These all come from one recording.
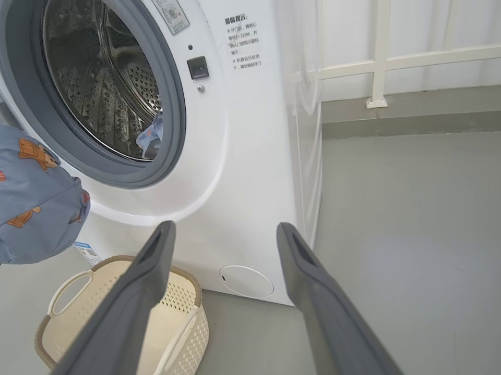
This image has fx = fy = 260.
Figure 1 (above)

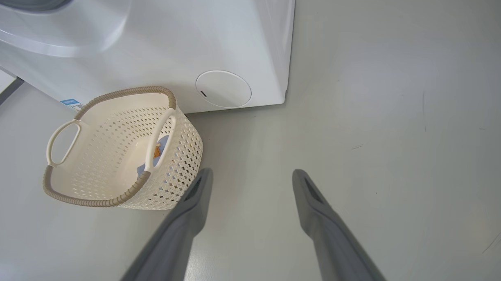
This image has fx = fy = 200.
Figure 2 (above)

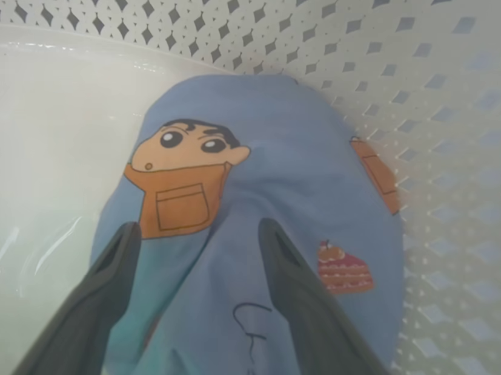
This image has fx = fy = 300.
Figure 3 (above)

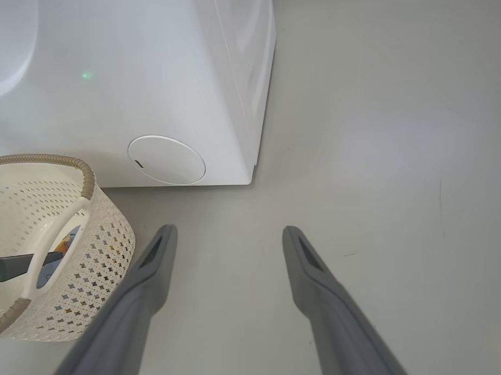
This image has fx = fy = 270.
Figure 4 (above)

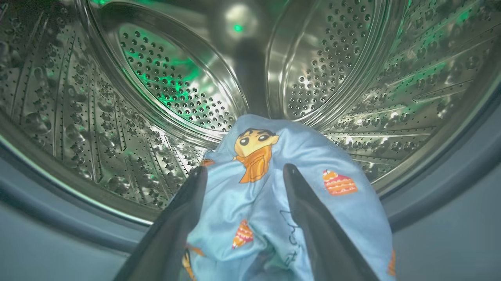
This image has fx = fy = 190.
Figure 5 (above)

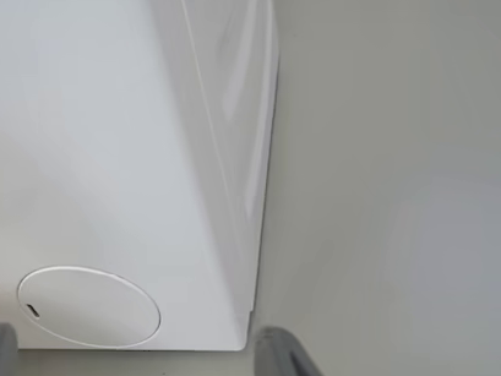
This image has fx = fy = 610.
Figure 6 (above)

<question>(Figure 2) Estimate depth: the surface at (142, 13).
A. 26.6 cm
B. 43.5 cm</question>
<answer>A</answer>
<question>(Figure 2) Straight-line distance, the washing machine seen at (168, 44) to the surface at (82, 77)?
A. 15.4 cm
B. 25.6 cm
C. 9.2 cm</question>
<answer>B</answer>
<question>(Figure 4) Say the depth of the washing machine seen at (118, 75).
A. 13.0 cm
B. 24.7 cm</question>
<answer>B</answer>
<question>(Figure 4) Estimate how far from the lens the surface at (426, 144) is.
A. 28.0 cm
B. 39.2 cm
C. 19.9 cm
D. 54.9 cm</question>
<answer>B</answer>
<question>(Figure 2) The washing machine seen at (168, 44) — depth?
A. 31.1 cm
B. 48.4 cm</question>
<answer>A</answer>
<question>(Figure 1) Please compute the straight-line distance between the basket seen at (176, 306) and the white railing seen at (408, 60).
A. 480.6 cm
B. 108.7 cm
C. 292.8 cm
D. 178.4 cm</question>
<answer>B</answer>
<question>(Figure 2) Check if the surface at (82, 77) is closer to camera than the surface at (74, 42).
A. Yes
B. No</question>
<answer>B</answer>
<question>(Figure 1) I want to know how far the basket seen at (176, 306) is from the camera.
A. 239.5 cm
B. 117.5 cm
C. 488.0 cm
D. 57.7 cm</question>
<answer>D</answer>
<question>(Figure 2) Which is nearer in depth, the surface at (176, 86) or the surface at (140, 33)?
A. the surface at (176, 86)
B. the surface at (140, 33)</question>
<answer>B</answer>
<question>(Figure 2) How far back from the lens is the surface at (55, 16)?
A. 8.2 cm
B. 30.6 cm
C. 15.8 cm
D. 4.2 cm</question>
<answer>B</answer>
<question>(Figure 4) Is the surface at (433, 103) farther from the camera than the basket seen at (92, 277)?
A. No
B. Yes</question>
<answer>B</answer>
